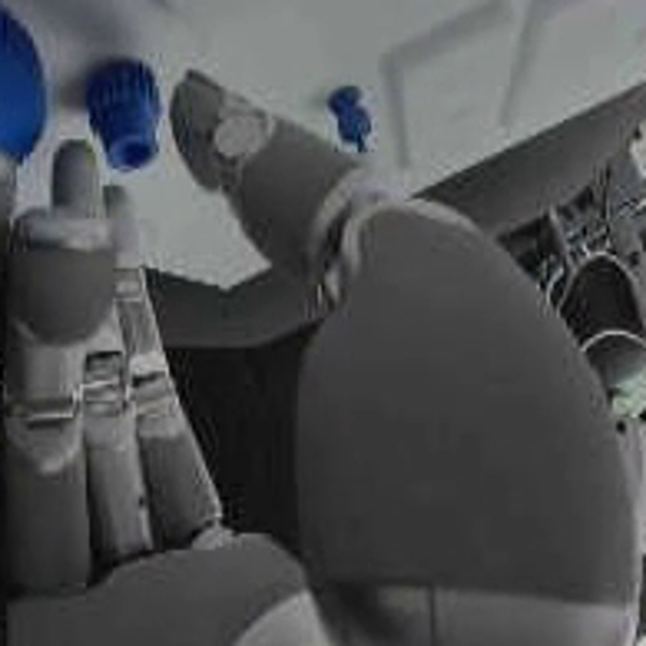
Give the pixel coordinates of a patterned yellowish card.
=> no patterned yellowish card in this image
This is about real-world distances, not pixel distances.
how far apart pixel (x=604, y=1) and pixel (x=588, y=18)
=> 1.1 cm
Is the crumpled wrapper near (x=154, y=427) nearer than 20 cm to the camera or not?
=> not in this picture
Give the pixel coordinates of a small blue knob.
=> (x=124, y=104)
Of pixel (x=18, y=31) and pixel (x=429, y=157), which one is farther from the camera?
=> pixel (x=429, y=157)
